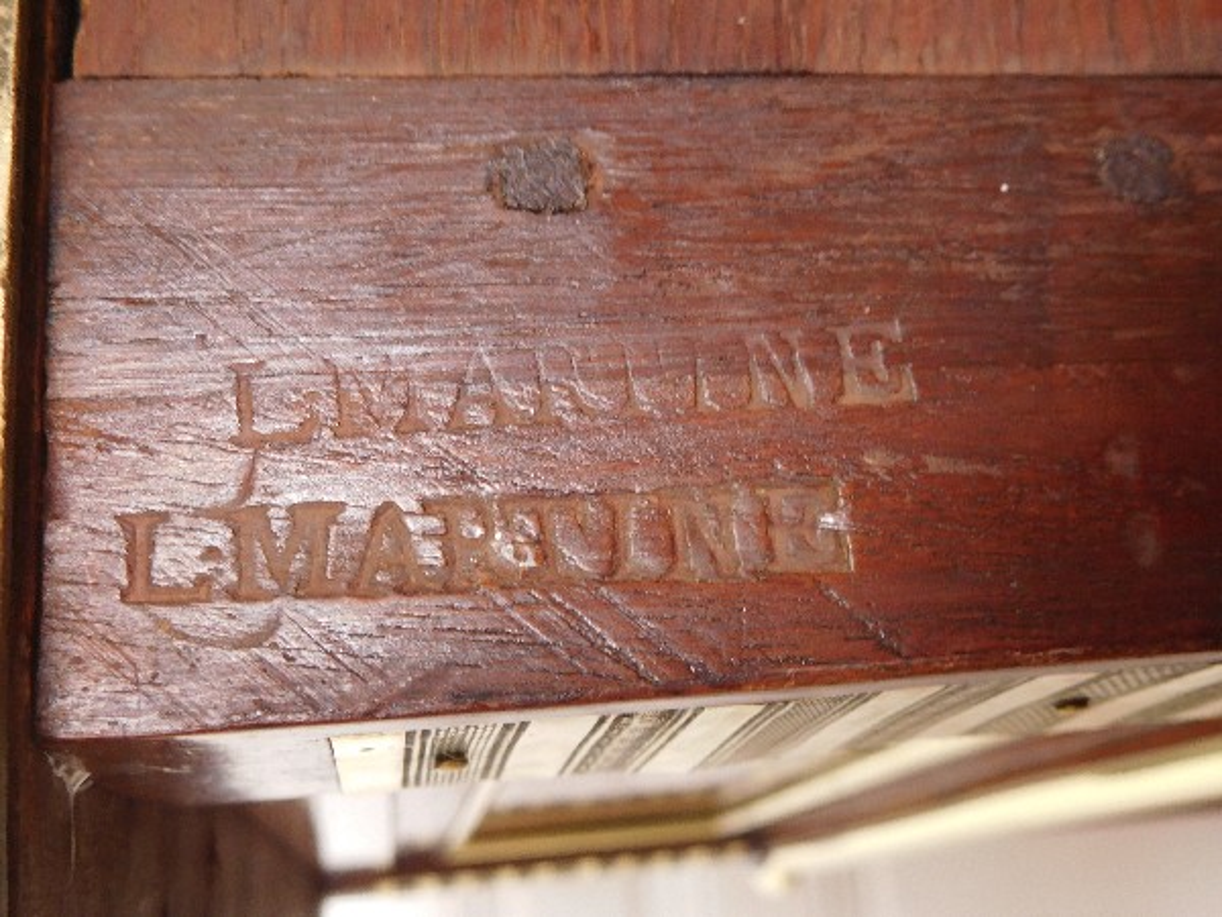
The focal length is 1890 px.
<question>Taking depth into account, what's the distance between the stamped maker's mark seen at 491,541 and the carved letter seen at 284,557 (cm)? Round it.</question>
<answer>1 centimetre.</answer>
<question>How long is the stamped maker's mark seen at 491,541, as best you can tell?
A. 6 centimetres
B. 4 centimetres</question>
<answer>B</answer>
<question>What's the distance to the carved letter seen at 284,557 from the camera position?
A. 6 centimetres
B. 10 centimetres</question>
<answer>B</answer>
